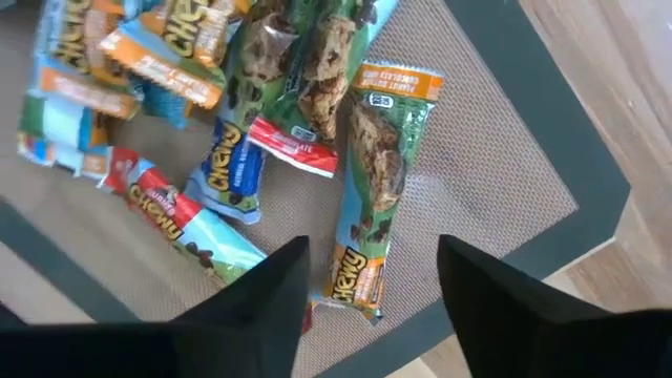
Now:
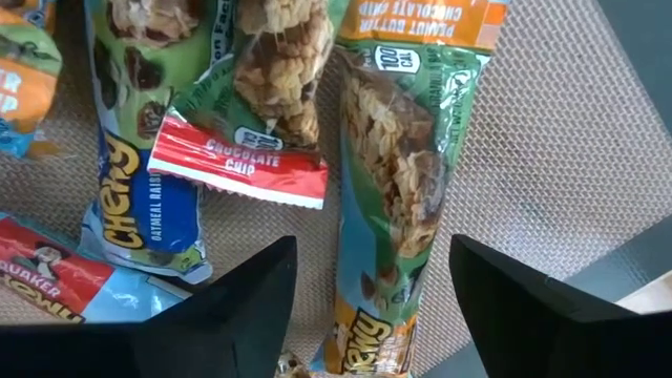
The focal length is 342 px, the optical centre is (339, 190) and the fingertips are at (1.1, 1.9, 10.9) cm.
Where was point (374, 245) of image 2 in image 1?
[360, 205]
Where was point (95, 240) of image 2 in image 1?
[195, 188]
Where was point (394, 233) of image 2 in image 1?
[371, 196]
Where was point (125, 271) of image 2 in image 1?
[207, 210]
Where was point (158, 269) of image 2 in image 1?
[229, 209]
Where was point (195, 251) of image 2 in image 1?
[253, 200]
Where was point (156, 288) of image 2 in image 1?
[223, 225]
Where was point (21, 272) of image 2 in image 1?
[158, 196]
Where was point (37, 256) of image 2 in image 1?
[167, 189]
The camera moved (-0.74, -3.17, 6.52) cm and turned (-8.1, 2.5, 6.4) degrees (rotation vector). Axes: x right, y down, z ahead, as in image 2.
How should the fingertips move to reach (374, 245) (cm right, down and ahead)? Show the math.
Match in image 1: (360, 205)
Lens distortion: small
Without the rotation = (360, 205) rotated by (8.1, -2.5, -6.4) degrees = (344, 155)
Shift in y = 155 - 245 = -90 px
Pixels from centre = 155 - 190 = -35 px
Depth = (focal length · move down - pixels from centre · move ahead) / shift = (342 · (-3.17) - (-35) · 6.52) / (-90) = (-1084.14 - (-228.2)) / (-90) = -855.94 / (-90) = 9.5 cm
Right of the camera = (x - centre x) · depth / focal length = (374 - 339) · 9.5 / 342 = 1.0 cm
Down from the camera = (y - centre y) · depth / focal length = (245 - 190) · 9.5 / 342 = 1.5 cm
From the fingertips = (right, down, depth) - fingertips = (1.0, 1.5, 9.5) - (1.1, 1.9, 10.9) = (-0.1, -0.4, -1.4) cm
Between the fingers? yes
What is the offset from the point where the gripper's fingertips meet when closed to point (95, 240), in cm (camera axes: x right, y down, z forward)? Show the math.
Match in image 1: (195, 188)
Lens distortion: small
Without the rotation = (195, 188) rotated by (8.1, -2.5, -6.4) degrees = (174, 156)
Shift in y = 156 - 240 = -84 px
Pixels from centre = 156 - 190 = -34 px
Depth = (focal length · move down - pixels from centre · move ahead) / shift = (342 · (-3.17) - (-34) · 6.52) / (-84) = (-1084.14 - (-221.68)) / (-84) = -862.46 / (-84) = 10.3 cm
Right of the camera = (x - centre x) · depth / focal length = (95 - 339) · 10.3 / 342 = -7.3 cm
Down from the camera = (y - centre y) · depth / focal length = (240 - 190) · 10.3 / 342 = 1.5 cm
From the fingertips = (right, down, depth) - fingertips = (-7.3, 1.5, 10.3) - (1.1, 1.9, 10.9) = (-8.4, -0.4, -0.6) cm
Between the fingers? no
